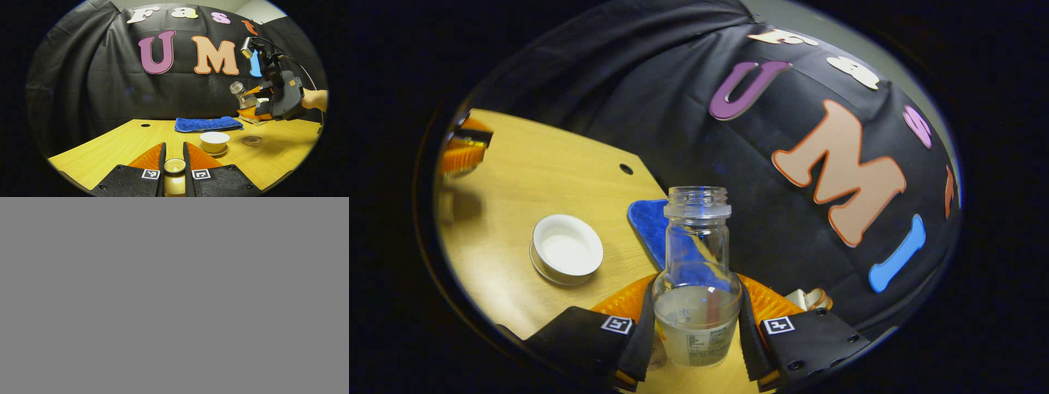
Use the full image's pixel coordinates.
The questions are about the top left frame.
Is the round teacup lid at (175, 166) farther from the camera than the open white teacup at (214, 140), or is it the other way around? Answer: The open white teacup
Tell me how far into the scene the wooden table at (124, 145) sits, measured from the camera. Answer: 27.7 cm
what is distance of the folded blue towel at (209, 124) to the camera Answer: 43.2 cm
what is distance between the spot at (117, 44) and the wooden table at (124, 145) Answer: 75.7 cm
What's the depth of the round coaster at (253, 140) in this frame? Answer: 25.8 cm
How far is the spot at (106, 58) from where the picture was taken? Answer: 55.2 cm
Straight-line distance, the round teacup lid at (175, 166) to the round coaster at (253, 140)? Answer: 35.2 cm
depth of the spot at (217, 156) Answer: 21.7 cm
